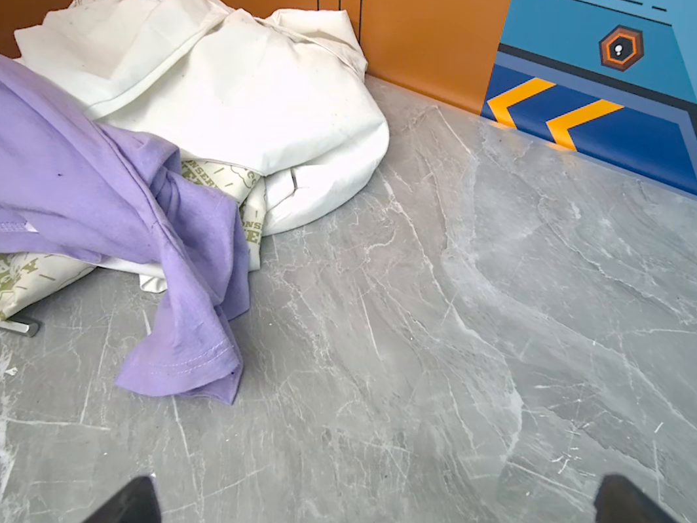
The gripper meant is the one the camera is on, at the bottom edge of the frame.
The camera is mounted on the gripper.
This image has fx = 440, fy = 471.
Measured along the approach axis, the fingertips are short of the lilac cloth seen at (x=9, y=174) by 22.8cm.
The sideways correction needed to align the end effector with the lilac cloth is 24.6cm to the left.
